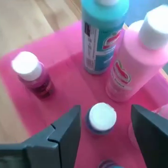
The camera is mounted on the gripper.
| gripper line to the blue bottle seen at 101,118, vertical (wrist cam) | Down: 2.7 centimeters |
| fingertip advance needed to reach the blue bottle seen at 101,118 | 3.0 centimeters |
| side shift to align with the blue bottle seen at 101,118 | Left: 0.4 centimeters |
